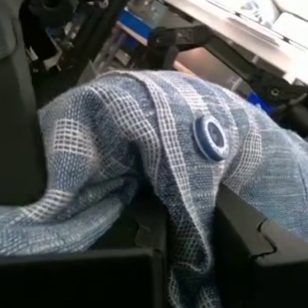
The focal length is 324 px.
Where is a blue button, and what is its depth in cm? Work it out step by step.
Location: (211, 136)
Edge pixels: (201, 116), (219, 161)
Span in pixels = sqrt((219 - 201)^2 + (161 - 116)^2) = 48 px
Physical span ≈ 1.2 cm
Depth = focal length * physical span / span in pixels = 324 * 1.2 / 48 = 8.1 cm
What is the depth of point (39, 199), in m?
0.07
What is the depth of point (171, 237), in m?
0.07
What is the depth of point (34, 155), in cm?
7.1
